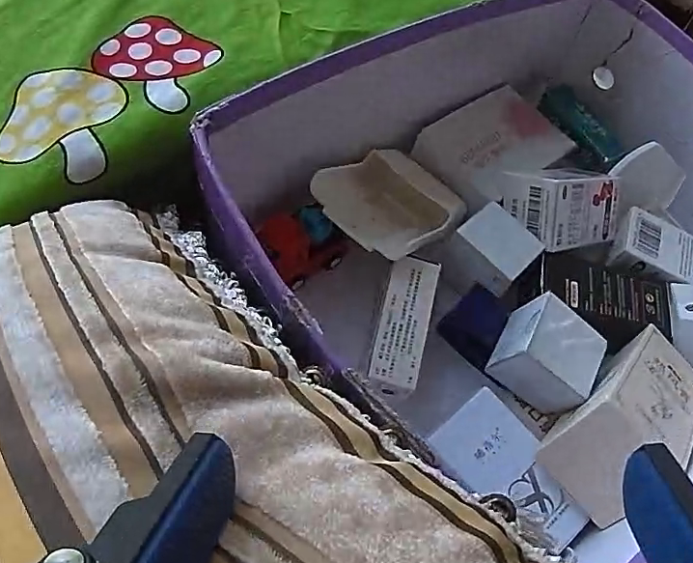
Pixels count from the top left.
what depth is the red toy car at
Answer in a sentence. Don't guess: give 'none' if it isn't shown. The red toy car has a depth from the camera of 0.31 m.
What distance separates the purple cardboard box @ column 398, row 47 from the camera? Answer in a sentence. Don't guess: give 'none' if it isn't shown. From where the picture was taken, the purple cardboard box @ column 398, row 47 is about 0.28 m away.
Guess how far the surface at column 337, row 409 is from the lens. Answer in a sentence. The depth of the surface at column 337, row 409 is 0.13 m.
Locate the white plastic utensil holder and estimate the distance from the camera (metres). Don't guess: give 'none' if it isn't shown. none
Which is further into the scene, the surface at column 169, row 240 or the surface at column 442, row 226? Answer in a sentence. Checking the surface at column 169, row 240 against the surface at column 442, row 226, the farther from the camera turns out to be the surface at column 442, row 226.
